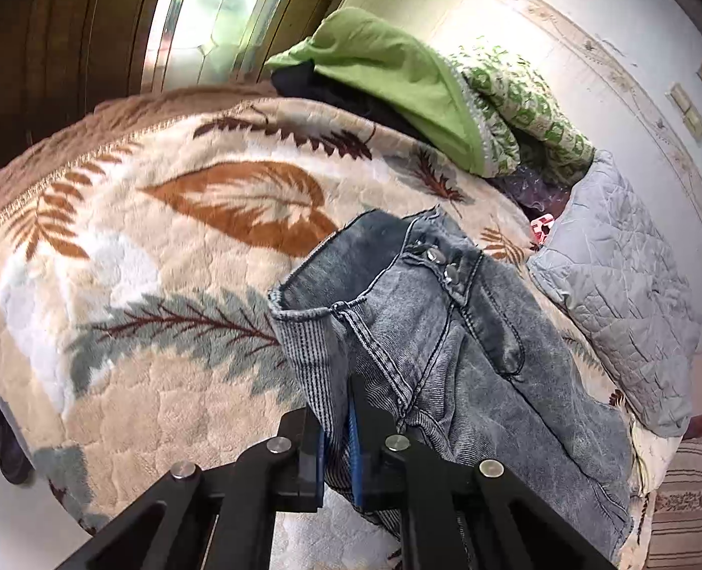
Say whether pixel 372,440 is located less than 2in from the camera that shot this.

no

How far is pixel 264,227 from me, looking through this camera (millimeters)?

The camera is 216mm from pixel 264,227.

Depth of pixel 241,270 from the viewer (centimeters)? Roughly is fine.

About 19cm from the camera.

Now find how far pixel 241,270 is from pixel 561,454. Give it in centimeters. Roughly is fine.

I get 35cm.

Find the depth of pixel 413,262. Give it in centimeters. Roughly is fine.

23cm, roughly.

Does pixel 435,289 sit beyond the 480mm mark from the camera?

no

